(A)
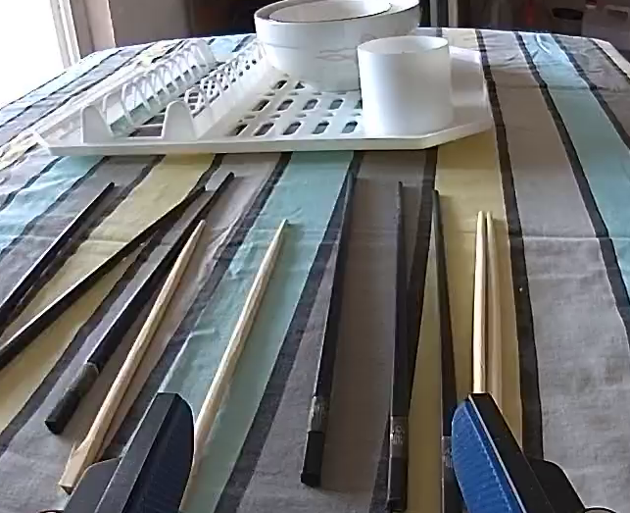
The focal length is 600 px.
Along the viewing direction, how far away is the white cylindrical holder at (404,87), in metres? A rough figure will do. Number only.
0.40
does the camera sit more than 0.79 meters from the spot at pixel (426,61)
nope
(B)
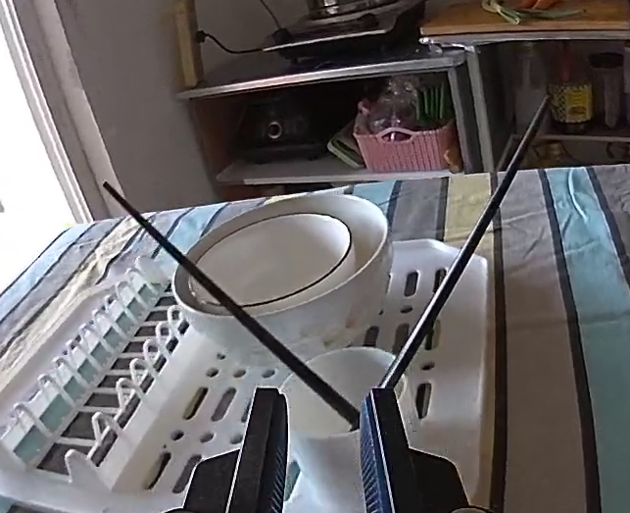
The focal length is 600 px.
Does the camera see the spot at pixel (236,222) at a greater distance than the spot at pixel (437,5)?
nope
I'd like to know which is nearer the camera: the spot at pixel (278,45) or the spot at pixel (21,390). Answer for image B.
spot at pixel (21,390)
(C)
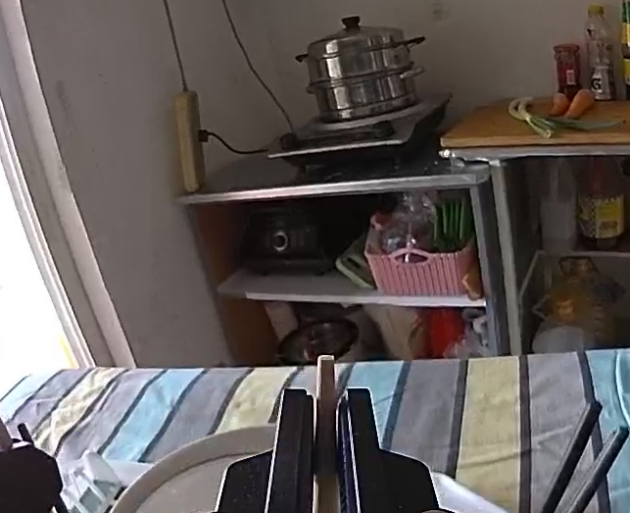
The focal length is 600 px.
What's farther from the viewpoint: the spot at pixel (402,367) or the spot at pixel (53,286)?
spot at pixel (53,286)
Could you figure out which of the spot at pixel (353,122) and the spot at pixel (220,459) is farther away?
spot at pixel (353,122)
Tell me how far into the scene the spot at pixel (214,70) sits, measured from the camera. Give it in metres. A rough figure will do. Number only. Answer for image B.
1.55
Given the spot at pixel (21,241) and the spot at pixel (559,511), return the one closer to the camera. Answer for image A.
spot at pixel (559,511)
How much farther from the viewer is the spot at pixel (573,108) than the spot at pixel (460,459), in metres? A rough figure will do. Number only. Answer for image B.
1.10
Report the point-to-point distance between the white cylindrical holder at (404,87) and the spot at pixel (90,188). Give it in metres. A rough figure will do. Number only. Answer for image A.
0.24
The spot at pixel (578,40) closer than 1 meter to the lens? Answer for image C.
nope
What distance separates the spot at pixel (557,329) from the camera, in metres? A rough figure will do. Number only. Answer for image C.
1.29
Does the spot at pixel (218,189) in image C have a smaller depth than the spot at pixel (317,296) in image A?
nope
